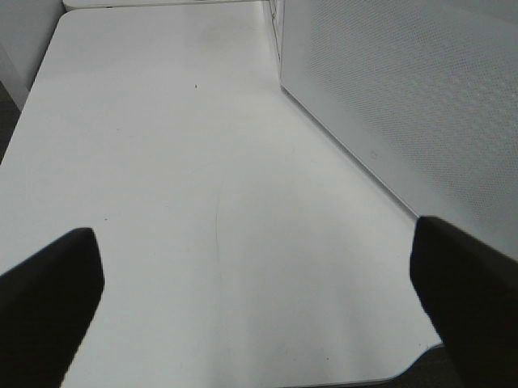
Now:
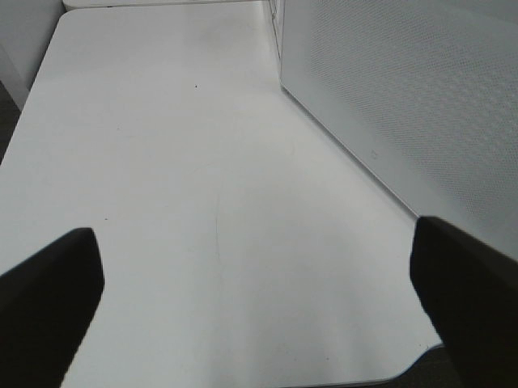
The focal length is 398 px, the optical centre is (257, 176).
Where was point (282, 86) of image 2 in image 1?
[282, 87]
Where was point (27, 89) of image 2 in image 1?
[27, 89]
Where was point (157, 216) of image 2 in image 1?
[157, 216]
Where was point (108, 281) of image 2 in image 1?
[108, 281]
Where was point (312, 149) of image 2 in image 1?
[312, 149]
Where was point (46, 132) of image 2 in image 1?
[46, 132]
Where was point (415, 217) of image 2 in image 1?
[415, 217]
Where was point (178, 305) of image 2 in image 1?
[178, 305]
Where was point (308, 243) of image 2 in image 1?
[308, 243]
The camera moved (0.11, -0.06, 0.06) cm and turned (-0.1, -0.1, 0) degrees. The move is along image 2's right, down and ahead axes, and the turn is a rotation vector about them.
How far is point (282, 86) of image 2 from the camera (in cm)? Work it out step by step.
Match in image 1: (282, 87)
Lens distortion: small
With the camera's turn undone = (282, 87) rotated by (0.1, 0.1, 0) degrees = (283, 86)
Disparity in x = 283 - 282 = 1 px, too small to triangulate
Estimated depth: about 54.8 cm
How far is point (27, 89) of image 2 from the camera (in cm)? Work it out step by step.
Match in image 1: (27, 89)
Lens distortion: small
With the camera's turn undone = (27, 89) rotated by (0.1, 0.1, 0) degrees = (28, 88)
Disparity in x = 28 - 27 = 1 px, too small to triangulate
Estimated depth: about 60.9 cm
